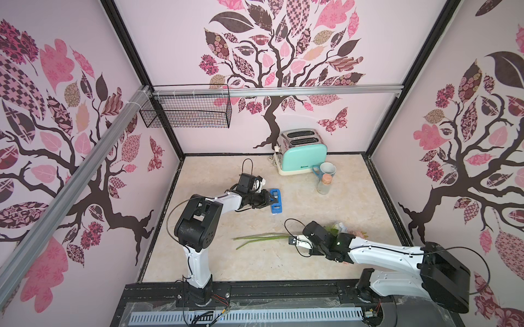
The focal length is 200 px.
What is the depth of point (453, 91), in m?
0.715
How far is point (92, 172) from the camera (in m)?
0.596
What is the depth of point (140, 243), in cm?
87.9
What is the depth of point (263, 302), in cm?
73.9
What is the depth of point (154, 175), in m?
1.004
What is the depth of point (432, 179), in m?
0.810
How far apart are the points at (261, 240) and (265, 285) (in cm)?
17.5
